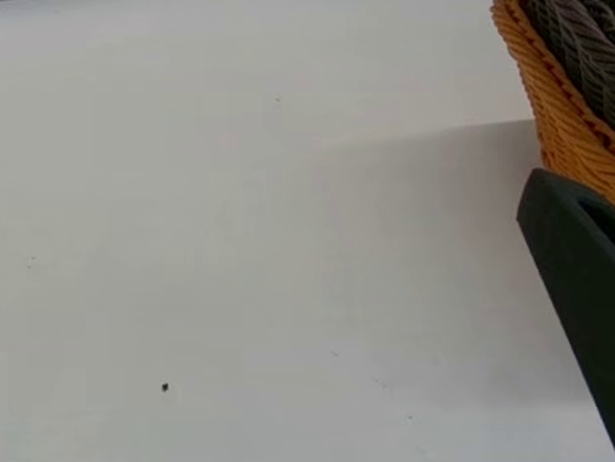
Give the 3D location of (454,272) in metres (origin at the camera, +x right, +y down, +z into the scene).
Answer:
(0.073, 0.021, 0.421)

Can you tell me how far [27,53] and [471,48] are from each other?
1.120ft

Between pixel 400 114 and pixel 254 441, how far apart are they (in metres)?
0.265

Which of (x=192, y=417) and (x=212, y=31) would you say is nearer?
(x=192, y=417)

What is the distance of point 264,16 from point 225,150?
7.31 inches

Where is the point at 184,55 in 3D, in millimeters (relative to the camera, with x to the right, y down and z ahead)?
(-95, -134, 599)

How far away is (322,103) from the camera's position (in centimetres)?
54.5

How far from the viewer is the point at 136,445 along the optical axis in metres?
0.340

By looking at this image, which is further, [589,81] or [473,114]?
[473,114]

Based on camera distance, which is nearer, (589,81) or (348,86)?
(589,81)

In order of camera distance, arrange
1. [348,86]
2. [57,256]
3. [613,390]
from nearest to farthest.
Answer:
[613,390] → [57,256] → [348,86]

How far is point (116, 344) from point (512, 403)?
18.4cm

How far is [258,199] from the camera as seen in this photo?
46.7 centimetres

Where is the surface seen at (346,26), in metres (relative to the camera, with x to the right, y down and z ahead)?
(0.028, -0.158, 0.627)

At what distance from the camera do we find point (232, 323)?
1.291 ft

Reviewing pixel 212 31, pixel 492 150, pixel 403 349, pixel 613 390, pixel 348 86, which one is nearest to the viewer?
pixel 613 390

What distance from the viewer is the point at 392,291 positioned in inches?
16.15

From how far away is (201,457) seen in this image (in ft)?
1.099

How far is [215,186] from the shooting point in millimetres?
478

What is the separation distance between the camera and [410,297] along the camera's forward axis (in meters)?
0.407

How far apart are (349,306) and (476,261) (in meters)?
0.074

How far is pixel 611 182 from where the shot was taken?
0.349 meters

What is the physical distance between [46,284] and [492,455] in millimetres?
237
